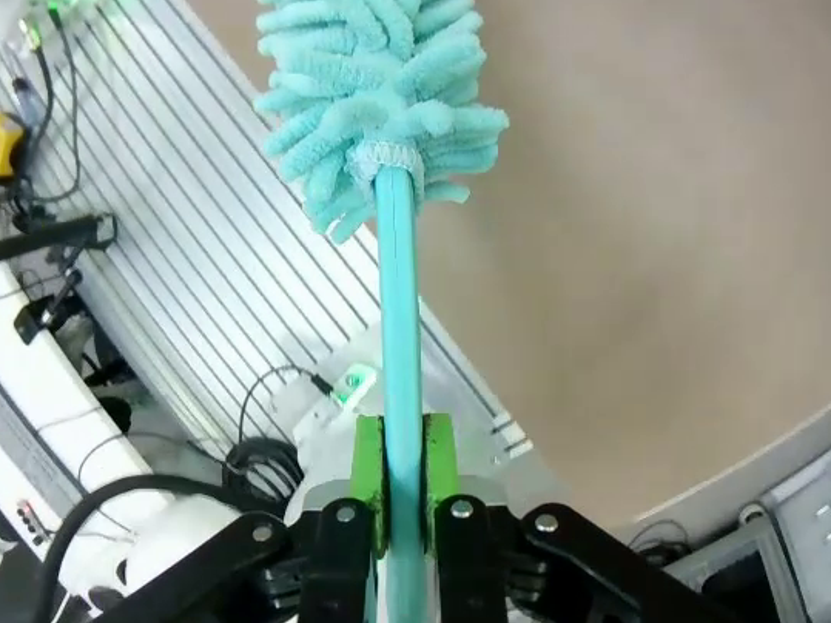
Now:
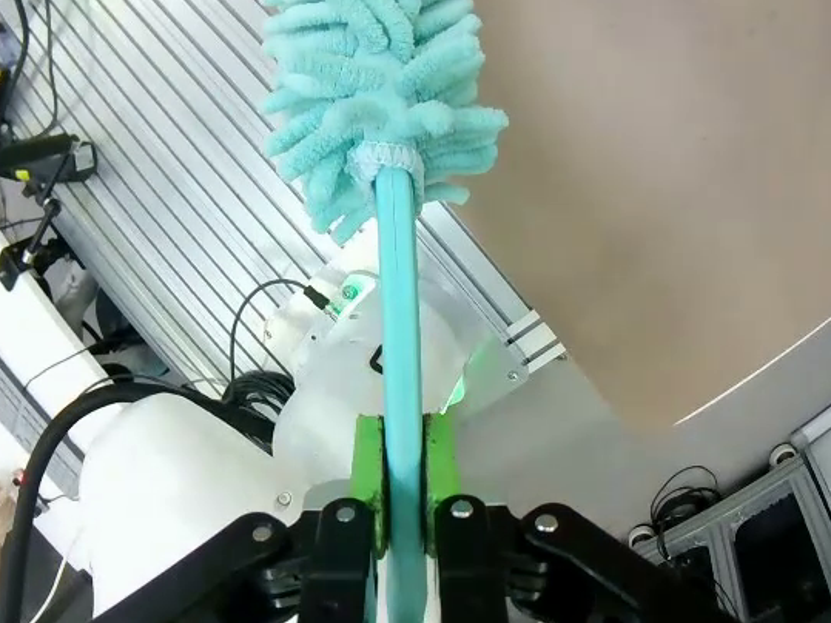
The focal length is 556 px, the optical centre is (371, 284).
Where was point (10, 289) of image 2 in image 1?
[28, 343]
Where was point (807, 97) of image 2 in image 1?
[776, 252]
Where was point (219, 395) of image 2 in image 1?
[224, 455]
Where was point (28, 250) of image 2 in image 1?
[48, 311]
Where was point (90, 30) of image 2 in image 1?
[112, 101]
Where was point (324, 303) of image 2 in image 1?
[329, 390]
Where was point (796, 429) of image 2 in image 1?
[766, 490]
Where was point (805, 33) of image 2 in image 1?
[783, 193]
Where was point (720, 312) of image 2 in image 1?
[678, 430]
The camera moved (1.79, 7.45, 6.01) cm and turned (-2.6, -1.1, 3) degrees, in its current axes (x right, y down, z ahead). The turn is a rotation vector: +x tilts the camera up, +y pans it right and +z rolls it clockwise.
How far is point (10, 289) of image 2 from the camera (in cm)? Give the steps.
In image 1: (28, 343)
Lens distortion: too large to triangulate
Depth ≈ 67.6 cm
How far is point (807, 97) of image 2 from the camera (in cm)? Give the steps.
In image 1: (776, 252)
Lens distortion: too large to triangulate
Depth ≈ 29.6 cm
